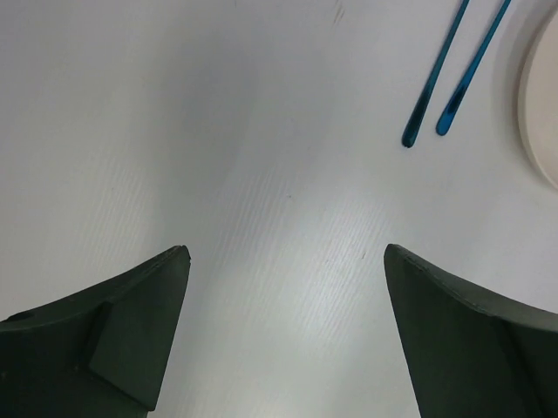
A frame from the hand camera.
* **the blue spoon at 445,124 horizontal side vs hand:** Right.
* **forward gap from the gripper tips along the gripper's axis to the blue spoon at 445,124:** 161 mm.
